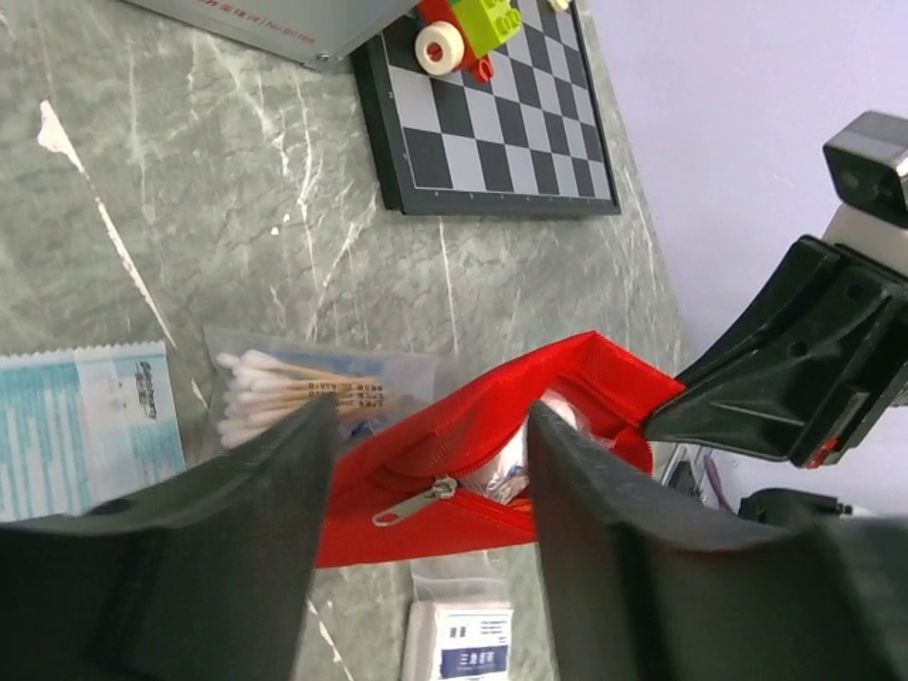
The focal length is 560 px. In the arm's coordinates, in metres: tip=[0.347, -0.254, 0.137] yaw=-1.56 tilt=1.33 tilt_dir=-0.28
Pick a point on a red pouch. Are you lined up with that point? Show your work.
Red pouch: pixel (456, 436)
Spot straight below the gripper: (213, 444)
Offset right in the image: about 0.052 m
Offset up in the image: about 0.002 m
Image right, in the arm's axes = (cos(yaw), sin(yaw)) = (cos(-1.56), sin(-1.56)) = (0.011, -1.000)
Image up, in the arm's axes = (-sin(yaw), cos(yaw)) = (1.000, 0.011)
Move = offset right * image right + offset up * image up = 0.052 * (0.011, -1.000) + 0.002 * (1.000, 0.011) = (0.003, -0.052) m
New position = tip + move = (0.347, -0.254) + (0.003, -0.052) = (0.350, -0.306) m
Length of the move = sqrt(0.003^2 + (-0.052)^2) = 0.052 m
Lined up (within 0.02 m)? 0.052 >= 0.02, so no
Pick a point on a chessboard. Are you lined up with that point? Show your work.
Chessboard: pixel (512, 145)
Spot straight below the gripper: (213, 444)
Offset right in the image: about 0.176 m
Offset up in the image: about 0.234 m
Image right, in the arm's axes = (cos(yaw), sin(yaw)) = (cos(-1.56), sin(-1.56)) = (0.011, -1.000)
Image up, in the arm's axes = (-sin(yaw), cos(yaw)) = (1.000, 0.011)
Move = offset right * image right + offset up * image up = 0.176 * (0.011, -1.000) + 0.234 * (1.000, 0.011) = (0.236, -0.173) m
New position = tip + move = (0.347, -0.254) + (0.236, -0.173) = (0.583, -0.427) m
Length of the move = sqrt(0.236^2 + (-0.173)^2) = 0.293 m
Lined up (within 0.02 m)? 0.293 >= 0.02, so no
